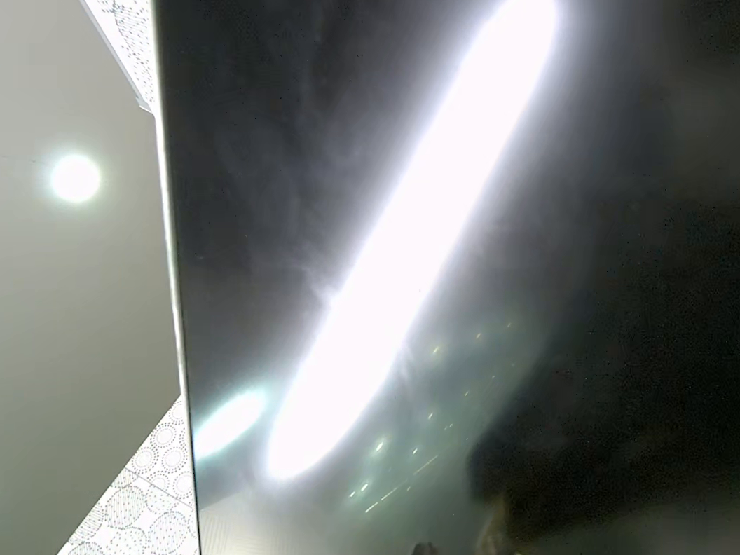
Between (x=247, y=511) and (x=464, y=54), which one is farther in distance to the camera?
(x=247, y=511)

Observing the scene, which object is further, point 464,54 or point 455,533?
point 455,533

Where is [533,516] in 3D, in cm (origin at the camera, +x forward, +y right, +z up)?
(8.8, 3.3, -4.5)

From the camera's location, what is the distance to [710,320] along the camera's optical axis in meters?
0.055

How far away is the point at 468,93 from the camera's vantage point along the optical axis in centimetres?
6.2

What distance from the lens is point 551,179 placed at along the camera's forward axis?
60mm

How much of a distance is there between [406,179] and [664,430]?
0.054m

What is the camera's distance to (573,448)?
0.076 m

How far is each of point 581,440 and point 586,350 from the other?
0.017 m

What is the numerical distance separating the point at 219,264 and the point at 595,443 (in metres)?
0.086

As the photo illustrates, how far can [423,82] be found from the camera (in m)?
0.065

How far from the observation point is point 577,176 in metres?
0.058

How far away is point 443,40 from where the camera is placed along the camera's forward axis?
0.061m

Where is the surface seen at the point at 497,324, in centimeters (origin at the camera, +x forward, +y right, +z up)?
(7.5, 2.1, -0.7)

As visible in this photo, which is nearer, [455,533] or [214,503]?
[455,533]

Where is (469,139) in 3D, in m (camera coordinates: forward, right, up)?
(0.065, 0.014, 0.018)

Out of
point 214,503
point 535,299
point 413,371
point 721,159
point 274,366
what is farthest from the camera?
point 214,503

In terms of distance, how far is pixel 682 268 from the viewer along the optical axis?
0.055m

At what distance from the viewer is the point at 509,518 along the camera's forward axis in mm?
93

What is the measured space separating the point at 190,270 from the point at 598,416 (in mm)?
95

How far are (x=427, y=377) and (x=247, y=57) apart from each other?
59 mm

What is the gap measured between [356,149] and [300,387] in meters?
0.060

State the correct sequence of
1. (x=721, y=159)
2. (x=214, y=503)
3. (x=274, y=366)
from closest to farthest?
(x=721, y=159)
(x=274, y=366)
(x=214, y=503)
